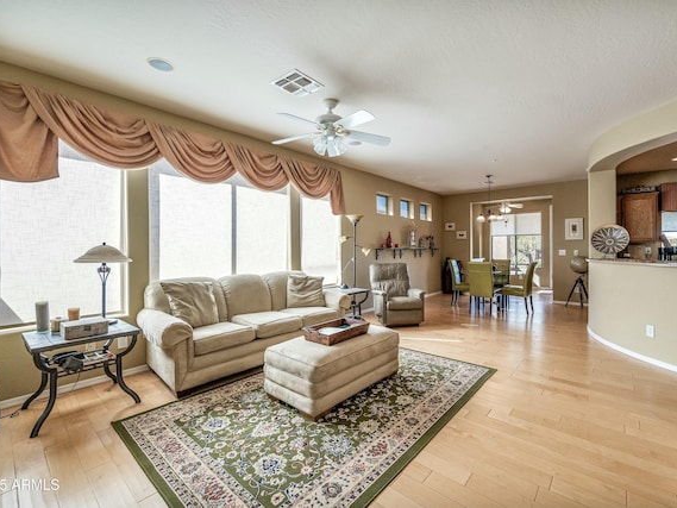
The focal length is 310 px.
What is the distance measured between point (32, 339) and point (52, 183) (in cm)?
140

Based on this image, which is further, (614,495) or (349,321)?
(349,321)

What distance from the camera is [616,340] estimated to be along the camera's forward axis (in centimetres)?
373

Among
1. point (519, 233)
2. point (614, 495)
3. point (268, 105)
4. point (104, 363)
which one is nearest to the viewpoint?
point (614, 495)

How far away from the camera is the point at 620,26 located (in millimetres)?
1957

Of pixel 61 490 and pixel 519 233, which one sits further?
pixel 519 233

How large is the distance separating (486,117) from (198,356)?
12.8 feet

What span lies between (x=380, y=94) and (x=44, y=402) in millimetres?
4028

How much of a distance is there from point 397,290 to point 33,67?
16.2 ft

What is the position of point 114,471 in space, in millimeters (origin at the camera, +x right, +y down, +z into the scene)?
(-1285, 1258, 1868)

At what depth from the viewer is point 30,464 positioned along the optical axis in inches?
77.0

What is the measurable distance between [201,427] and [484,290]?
198 inches

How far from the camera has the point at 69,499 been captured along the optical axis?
5.49 feet

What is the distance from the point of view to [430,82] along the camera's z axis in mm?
2749

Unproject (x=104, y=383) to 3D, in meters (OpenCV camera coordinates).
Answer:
(-2.25, 1.25, 3.12)

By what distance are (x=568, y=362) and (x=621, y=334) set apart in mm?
1008

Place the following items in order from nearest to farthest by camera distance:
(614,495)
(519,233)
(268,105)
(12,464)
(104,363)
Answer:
(614,495)
(12,464)
(104,363)
(268,105)
(519,233)

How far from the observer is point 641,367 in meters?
3.17

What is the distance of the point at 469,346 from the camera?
3.97 metres

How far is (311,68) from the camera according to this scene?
2566 millimetres

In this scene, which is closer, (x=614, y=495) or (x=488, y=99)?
(x=614, y=495)

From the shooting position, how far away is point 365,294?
226 inches

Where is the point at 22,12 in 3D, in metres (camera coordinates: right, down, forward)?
(-1.97, -1.51, 2.05)
